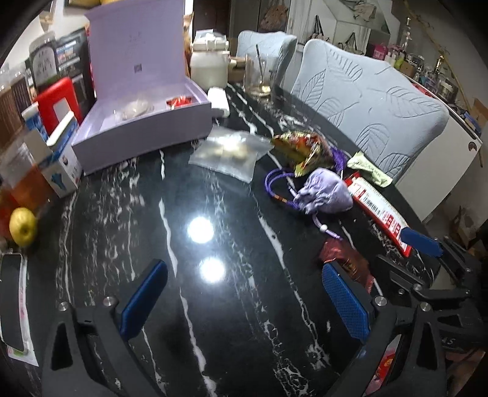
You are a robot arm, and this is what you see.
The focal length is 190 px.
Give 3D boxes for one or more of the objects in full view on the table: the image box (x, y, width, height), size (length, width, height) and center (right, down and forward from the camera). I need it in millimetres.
1. purple drawstring pouch: [294, 168, 59, 46], [55, 54, 36], [84, 4, 187] mm

